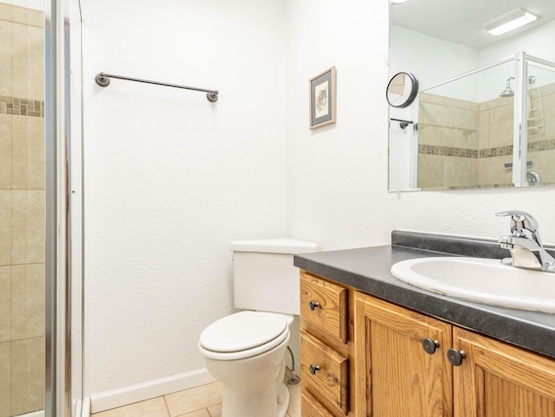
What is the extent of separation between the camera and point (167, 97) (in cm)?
178

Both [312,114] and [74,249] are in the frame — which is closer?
[74,249]

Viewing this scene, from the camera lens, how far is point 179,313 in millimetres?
1814

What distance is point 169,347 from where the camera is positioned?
1.79 meters

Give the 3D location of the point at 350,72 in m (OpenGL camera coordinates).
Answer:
(0.35, 0.65, -1.48)

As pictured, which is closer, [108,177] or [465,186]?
[465,186]

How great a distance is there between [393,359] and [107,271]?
59.0 inches

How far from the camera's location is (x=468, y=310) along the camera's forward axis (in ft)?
1.69

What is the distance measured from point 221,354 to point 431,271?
32.4 inches

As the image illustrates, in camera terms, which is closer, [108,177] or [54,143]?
[54,143]

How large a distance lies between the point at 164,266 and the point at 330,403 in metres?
1.20

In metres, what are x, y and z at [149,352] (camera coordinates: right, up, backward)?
(-0.70, -0.79, -1.74)

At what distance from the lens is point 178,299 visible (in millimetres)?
1808

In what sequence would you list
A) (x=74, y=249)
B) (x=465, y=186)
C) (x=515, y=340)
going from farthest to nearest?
(x=74, y=249), (x=465, y=186), (x=515, y=340)

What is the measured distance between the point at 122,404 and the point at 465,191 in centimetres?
191

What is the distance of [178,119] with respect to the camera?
1.81m

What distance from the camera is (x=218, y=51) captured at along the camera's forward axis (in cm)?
191

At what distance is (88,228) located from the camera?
5.26 feet

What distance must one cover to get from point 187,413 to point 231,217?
105cm

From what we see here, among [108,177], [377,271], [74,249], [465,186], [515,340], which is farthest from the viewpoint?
[108,177]

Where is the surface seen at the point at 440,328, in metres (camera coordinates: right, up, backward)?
(0.30, -0.22, -0.57)

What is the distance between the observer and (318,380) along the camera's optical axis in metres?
0.94

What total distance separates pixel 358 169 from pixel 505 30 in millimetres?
708
